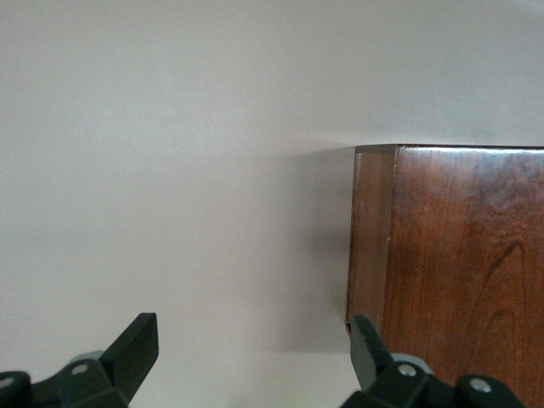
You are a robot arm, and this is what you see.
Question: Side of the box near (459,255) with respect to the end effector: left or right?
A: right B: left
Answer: A

